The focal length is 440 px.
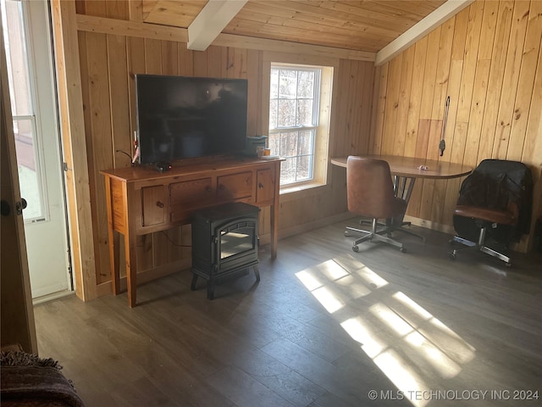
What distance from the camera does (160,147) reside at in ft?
10.2

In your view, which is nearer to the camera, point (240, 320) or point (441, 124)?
point (240, 320)

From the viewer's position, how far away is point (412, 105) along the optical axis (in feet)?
16.6

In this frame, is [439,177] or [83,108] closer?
[83,108]

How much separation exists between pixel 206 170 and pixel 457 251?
2.51m

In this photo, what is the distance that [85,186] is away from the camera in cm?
296

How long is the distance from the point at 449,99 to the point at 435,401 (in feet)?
11.5

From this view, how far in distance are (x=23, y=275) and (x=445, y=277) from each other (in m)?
3.11

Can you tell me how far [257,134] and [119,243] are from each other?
5.30ft

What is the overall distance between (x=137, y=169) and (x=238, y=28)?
147 centimetres

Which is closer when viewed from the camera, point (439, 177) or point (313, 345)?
point (313, 345)

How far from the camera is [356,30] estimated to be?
14.3ft

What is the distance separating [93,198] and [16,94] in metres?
0.81

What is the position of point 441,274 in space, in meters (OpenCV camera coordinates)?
(1.46, 0.60, 3.73)

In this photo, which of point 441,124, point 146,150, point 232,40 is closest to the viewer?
point 146,150

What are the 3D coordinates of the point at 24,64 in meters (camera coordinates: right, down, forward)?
(-1.57, -0.89, 2.78)

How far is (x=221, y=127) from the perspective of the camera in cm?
353

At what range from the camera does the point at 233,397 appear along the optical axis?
216cm

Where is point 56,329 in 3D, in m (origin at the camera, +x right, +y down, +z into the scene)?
(-1.34, 0.79, 2.73)

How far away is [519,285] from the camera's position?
356 cm

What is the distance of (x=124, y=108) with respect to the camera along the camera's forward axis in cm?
309

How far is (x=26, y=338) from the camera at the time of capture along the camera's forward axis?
1.98 metres

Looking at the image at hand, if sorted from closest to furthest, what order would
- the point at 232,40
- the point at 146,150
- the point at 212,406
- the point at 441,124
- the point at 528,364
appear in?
the point at 212,406, the point at 528,364, the point at 146,150, the point at 232,40, the point at 441,124
